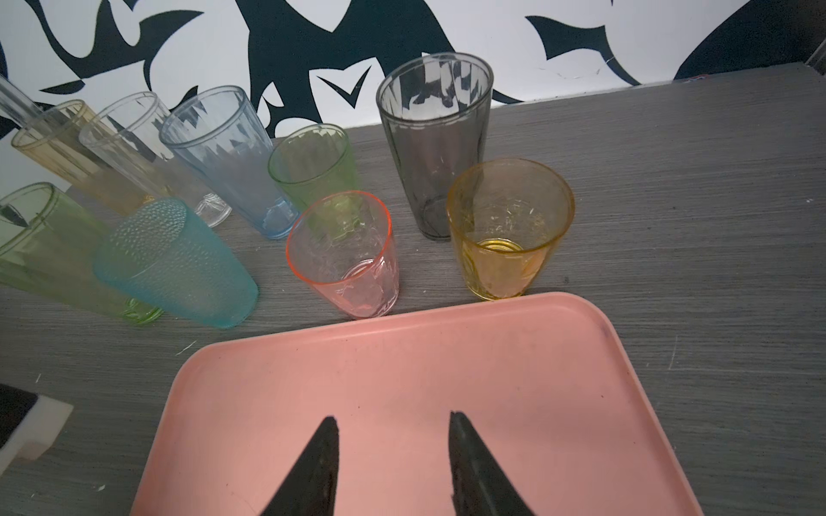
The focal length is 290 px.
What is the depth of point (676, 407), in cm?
19.7
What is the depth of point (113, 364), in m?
0.311
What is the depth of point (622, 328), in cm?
22.9
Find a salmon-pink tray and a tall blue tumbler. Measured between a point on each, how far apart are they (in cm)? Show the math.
Salmon-pink tray: at (523, 362), depth: about 23.0 cm
Tall blue tumbler: at (225, 133), depth: about 24.9 cm
Difference in the image plane: about 30.7 cm
Depth difference = 24.9 - 23.0 = 1.9 cm
Straight-line distance = sqrt(difference in the image plane^2 + depth difference^2) = sqrt(30.7^2 + 1.9^2) = 30.8 cm
